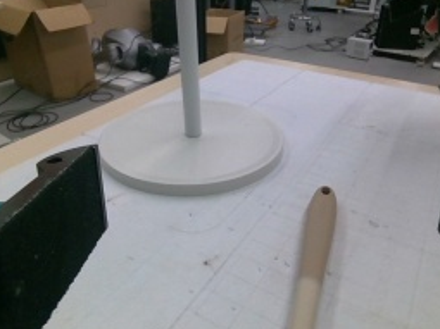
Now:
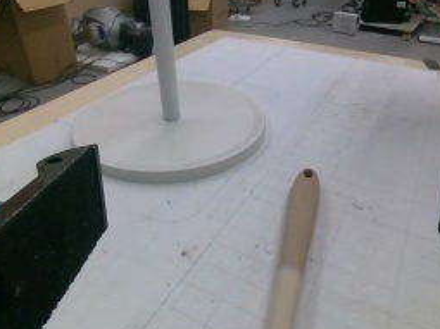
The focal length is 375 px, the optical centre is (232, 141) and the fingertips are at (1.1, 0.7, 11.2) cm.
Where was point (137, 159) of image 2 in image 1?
[160, 172]
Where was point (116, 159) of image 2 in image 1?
[140, 171]
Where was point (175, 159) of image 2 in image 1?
[196, 173]
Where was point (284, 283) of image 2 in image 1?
[303, 293]
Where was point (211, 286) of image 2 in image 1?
[232, 294]
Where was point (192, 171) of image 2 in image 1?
[213, 185]
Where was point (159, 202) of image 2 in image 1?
[182, 214]
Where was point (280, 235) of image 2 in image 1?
[298, 248]
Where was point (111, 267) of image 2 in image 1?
[136, 273]
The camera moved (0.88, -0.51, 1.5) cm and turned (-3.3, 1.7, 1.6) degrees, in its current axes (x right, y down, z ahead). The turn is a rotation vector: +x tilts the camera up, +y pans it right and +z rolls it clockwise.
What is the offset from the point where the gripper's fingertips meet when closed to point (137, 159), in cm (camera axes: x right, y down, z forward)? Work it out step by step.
Same point in image 1: (160, 172)
Lens distortion: small, but the parallax is too slight for a reliable depth
Depth by eye ≈ 34.3 cm
Right of the camera = (x - centre x) * depth / focal length = (137 - 232) * 34.3 / 375 = -8.7 cm
Down from the camera = (y - centre y) * depth / focal length = (159 - 141) * 34.3 / 375 = 1.6 cm
Offset = (right, down, depth) - fingertips = (-8.7, 1.6, 34.3) - (1.1, 0.7, 11.2) = (-9.8, 0.9, 23.1) cm
Between the fingers? no
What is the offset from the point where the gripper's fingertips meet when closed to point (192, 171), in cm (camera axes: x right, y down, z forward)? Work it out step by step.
Same point in image 1: (213, 185)
Lens distortion: small
Corrected for the turn = (213, 185) rotated by (3.3, -1.7, -1.6) degrees = (203, 164)
Disparity in x = 203 - 192 = 11 px
Pixels from centre = 203 - 232 = -29 px
Depth = (focal length * move right - pixels from centre * move ahead) / disparity = (375 * 0.88 - (-29) * 1.5) / 11 = (330 - (-43.5)) / 11 = 373.5 / 11 = 34.0 cm
Right of the camera = (x - centre x) * depth / focal length = (192 - 232) * 34.0 / 375 = -3.6 cm
Down from the camera = (y - centre y) * depth / focal length = (171 - 141) * 34.0 / 375 = 2.7 cm
Offset = (right, down, depth) - fingertips = (-3.6, 2.7, 34.0) - (1.1, 0.7, 11.2) = (-4.7, 2.0, 22.8) cm
Between the fingers? no
